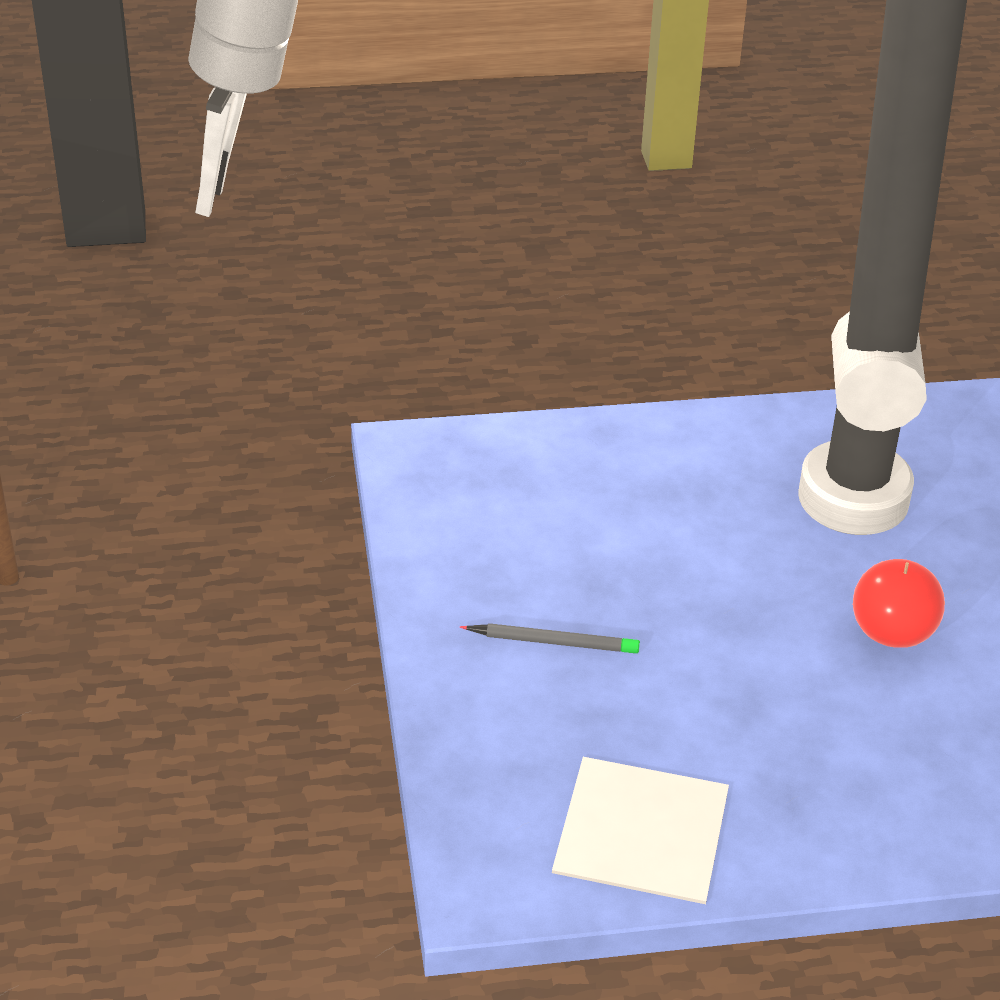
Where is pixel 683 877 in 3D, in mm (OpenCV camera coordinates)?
(128, 264, 1379)

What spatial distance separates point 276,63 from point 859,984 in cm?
117.4

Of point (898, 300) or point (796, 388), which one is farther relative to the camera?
point (796, 388)

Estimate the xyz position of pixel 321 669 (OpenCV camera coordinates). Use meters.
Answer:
(-0.218, 0.207, 2.405)

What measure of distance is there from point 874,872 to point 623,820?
0.180 m

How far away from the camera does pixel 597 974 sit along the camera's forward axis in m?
2.077

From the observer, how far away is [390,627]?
1.565 metres

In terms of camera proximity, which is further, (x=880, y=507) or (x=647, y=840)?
(x=880, y=507)

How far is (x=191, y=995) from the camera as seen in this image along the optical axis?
204.5 centimetres

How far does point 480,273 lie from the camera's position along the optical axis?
10.034 ft

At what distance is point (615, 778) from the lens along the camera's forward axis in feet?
4.747

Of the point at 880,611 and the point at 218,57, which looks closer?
the point at 218,57

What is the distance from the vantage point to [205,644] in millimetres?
2432

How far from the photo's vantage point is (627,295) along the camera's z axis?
119.02 inches

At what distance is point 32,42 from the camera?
358.4 centimetres

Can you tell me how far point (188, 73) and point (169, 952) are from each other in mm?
1901

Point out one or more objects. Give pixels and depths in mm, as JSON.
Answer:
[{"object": "tile", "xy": [642, 830], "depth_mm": 1410}]

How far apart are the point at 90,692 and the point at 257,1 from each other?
1.175 m
